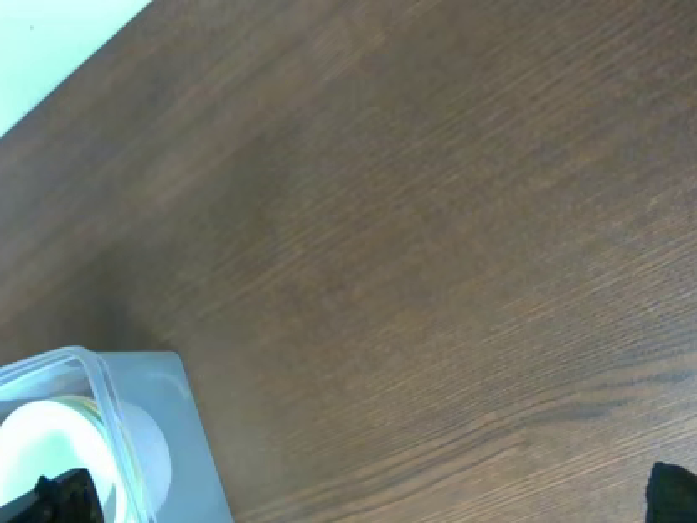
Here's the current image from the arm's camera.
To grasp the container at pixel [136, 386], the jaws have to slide left.
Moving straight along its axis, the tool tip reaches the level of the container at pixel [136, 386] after 227 millimeters.
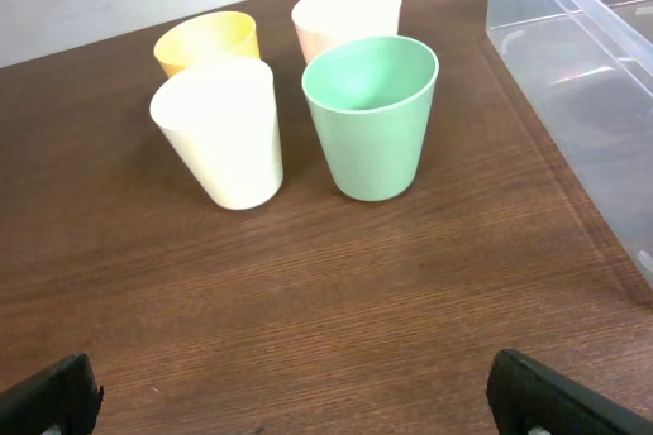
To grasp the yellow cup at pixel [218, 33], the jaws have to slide left.
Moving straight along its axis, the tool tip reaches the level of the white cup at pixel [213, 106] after 218 millimeters.
